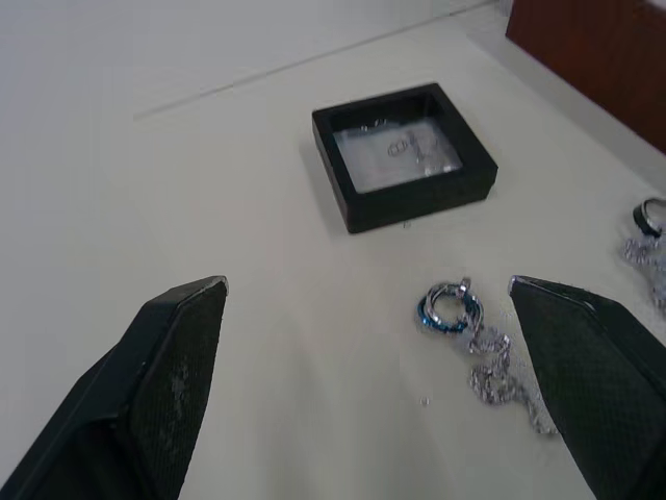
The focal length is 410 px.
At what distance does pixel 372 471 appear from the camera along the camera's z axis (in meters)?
0.130

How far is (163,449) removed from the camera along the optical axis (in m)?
0.065

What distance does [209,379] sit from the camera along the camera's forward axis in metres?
0.089

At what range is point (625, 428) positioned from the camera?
2.48 inches

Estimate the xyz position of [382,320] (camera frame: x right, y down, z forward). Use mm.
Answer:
(20, 27, 160)

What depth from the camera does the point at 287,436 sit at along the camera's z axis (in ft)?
0.451

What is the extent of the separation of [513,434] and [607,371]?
3.06 inches

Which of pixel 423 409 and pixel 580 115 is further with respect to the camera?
pixel 580 115

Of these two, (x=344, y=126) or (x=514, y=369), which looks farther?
(x=344, y=126)

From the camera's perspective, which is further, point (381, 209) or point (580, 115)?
point (580, 115)

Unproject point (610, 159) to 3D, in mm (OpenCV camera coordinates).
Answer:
(133, -43, 194)

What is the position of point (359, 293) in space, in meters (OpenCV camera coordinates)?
(0.011, 0.018, 0.168)

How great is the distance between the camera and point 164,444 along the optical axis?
0.066 metres

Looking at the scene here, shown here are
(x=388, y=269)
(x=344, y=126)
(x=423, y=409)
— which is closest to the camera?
(x=423, y=409)

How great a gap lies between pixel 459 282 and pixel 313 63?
0.183m

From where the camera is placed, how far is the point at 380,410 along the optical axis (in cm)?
14.1

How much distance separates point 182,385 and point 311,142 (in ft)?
0.571

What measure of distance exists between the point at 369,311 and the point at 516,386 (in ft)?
0.191

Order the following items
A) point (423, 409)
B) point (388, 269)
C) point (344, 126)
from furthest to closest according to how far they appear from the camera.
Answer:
point (344, 126) → point (388, 269) → point (423, 409)

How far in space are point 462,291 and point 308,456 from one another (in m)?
0.082

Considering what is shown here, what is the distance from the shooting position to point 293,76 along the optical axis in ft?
0.864

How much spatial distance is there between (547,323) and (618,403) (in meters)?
0.021

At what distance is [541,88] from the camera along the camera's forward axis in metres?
0.230
